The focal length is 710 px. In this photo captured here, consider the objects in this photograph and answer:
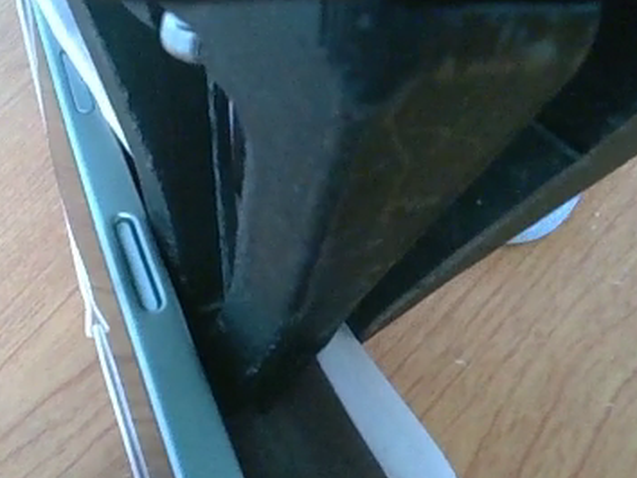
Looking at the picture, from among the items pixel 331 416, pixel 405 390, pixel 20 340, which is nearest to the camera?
pixel 331 416

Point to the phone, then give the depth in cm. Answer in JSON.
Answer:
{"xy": [170, 372], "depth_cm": 8.5}

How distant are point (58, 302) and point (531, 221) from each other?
0.151 metres

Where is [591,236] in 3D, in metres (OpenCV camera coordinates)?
(0.061, 0.000, 0.169)

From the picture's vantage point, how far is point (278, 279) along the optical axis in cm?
6.4

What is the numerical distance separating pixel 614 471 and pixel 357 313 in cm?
7.4

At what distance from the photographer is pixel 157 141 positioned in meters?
0.088

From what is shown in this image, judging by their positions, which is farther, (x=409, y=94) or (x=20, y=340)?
(x=20, y=340)

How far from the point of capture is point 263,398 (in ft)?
0.303

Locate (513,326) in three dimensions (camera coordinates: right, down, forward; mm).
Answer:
(42, 19, 160)

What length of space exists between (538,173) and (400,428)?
0.112 feet

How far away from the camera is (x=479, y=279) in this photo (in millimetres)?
169

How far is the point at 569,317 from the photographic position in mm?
159

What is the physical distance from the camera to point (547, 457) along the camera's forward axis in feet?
0.466

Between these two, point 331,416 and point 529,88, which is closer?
point 529,88

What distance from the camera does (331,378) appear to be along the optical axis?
0.085 metres

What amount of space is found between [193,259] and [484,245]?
0.124ft

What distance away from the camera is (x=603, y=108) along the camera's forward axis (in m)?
0.064
